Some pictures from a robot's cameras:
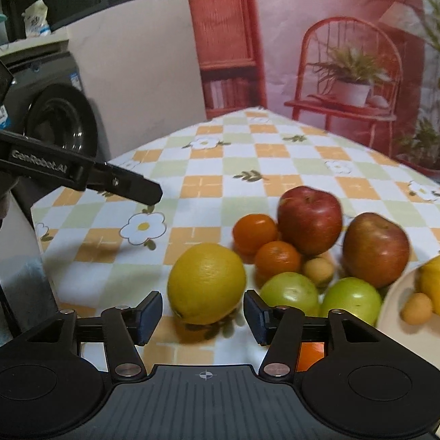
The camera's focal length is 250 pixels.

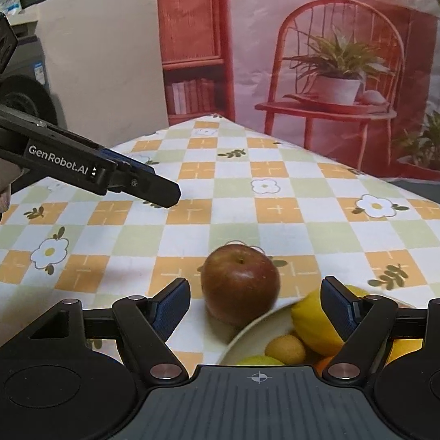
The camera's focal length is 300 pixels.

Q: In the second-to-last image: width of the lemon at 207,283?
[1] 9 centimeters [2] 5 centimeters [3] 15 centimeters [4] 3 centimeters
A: 2
